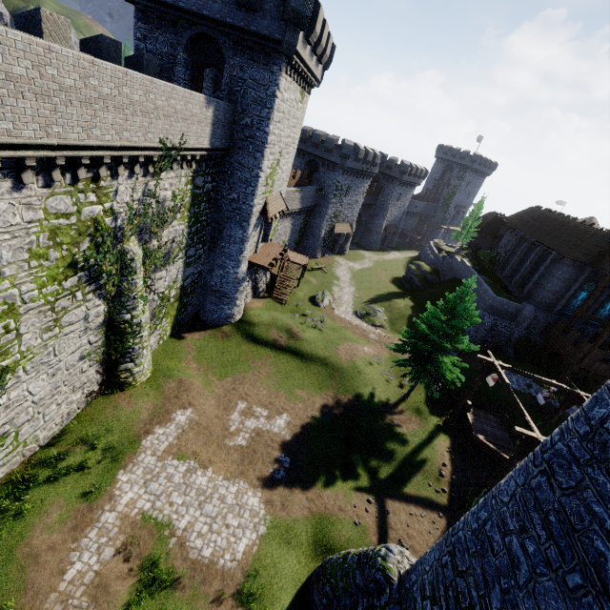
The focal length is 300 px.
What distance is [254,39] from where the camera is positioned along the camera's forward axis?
58.5 ft

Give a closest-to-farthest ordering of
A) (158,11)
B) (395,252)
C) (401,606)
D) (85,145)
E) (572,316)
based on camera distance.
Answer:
1. (401,606)
2. (85,145)
3. (158,11)
4. (572,316)
5. (395,252)

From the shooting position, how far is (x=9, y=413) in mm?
11961

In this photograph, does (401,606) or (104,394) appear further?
(104,394)

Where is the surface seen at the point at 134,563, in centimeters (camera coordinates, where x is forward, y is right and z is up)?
(1192, -665, -1011)

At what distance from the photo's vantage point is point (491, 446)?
19375mm

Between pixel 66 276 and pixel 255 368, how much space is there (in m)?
14.6

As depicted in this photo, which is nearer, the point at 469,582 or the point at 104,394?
the point at 469,582

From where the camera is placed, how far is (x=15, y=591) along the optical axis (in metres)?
10.2

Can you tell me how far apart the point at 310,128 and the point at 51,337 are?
43257mm

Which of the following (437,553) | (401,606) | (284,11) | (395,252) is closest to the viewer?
(437,553)

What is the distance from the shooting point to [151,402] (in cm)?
1795

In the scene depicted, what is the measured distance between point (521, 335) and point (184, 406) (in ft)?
113

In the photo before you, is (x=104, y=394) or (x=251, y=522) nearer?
(x=251, y=522)

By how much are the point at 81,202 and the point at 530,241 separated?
4451 centimetres

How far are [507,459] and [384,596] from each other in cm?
1068

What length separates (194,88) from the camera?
20.8 meters

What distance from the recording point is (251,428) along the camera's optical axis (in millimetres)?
19188

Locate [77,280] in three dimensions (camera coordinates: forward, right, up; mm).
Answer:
(12945, -9648, 1032)

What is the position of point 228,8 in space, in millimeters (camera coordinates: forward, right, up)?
(17391, -4375, 16929)

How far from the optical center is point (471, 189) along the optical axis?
3081 inches

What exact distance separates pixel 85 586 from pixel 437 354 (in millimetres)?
20939

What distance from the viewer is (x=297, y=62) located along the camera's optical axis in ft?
64.5
